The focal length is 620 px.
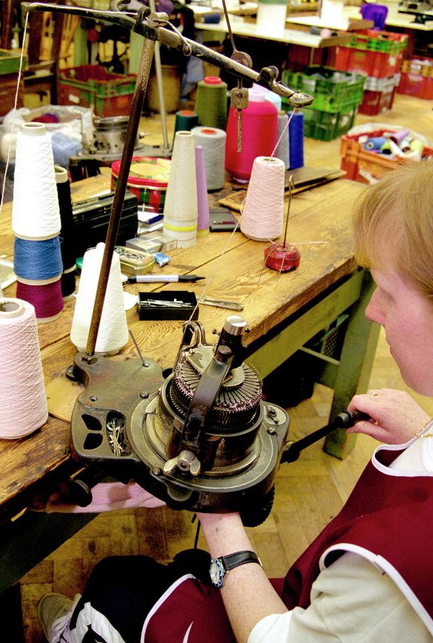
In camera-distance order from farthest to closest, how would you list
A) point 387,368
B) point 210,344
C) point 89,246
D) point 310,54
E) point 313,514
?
point 310,54, point 387,368, point 313,514, point 89,246, point 210,344

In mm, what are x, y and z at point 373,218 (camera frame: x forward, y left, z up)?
(865, -222, 145)

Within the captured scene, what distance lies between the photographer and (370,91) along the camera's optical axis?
6.56 m

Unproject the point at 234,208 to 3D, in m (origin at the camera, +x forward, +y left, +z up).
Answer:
(2.00, -0.06, 0.37)

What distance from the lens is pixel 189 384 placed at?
94 centimetres

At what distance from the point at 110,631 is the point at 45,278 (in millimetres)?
680

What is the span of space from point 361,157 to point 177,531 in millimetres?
2726

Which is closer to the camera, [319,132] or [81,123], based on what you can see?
[81,123]

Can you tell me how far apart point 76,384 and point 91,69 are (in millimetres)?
4011

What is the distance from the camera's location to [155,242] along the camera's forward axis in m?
1.68

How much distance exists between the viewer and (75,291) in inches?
58.2

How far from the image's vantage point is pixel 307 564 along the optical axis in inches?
38.5

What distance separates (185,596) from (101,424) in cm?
33

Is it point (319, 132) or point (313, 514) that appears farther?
point (319, 132)

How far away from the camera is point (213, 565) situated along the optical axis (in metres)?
0.95

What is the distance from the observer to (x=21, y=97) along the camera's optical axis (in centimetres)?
387

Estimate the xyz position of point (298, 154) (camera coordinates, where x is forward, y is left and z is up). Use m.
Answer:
(2.35, -0.32, 0.64)

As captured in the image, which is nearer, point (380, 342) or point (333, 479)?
point (333, 479)

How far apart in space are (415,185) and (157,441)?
55 cm

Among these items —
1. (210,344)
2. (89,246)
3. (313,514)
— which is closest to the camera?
(210,344)

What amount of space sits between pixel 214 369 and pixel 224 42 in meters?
4.32

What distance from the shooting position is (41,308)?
1.33 meters

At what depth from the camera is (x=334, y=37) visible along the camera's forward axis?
5.14 meters
